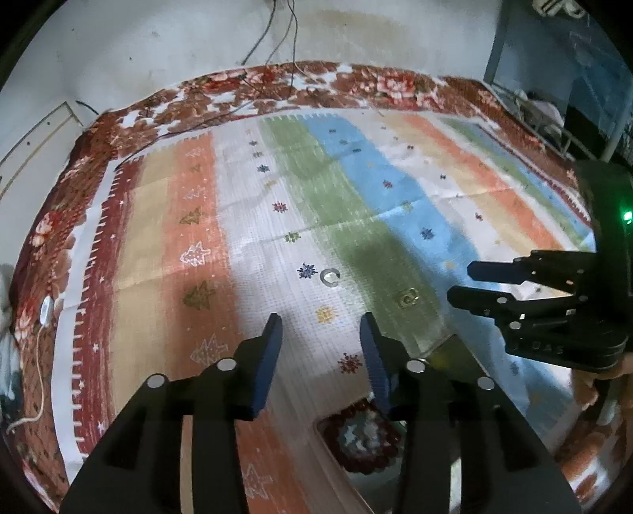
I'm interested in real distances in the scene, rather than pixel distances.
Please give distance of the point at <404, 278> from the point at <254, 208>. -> Around 9.1 in
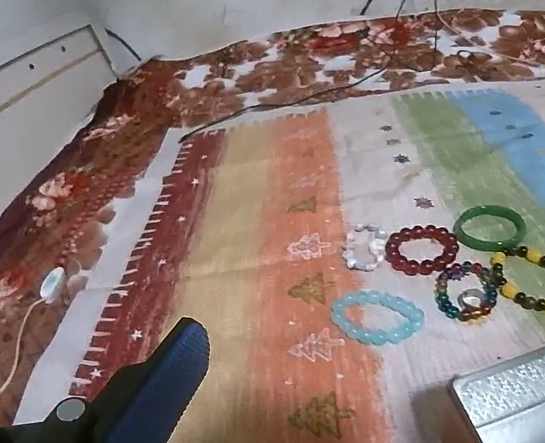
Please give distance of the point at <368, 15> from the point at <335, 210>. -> Around 32.3 in
